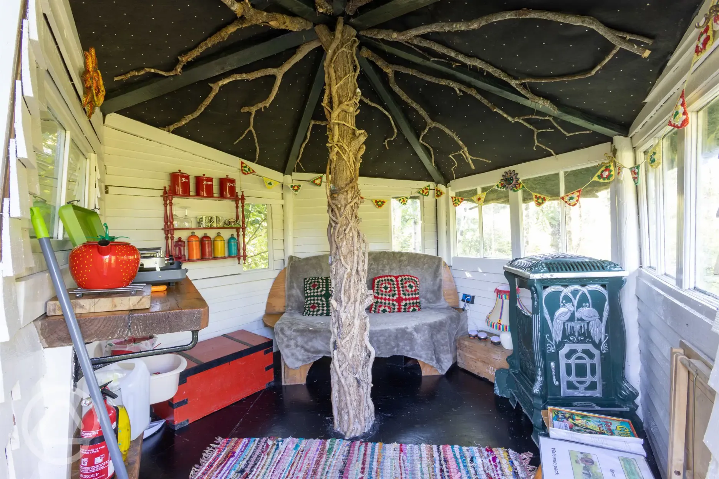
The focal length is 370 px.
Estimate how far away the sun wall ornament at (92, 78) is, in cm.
167.8
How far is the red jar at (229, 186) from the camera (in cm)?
360.4
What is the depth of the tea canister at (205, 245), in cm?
343.8
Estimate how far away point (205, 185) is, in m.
3.406
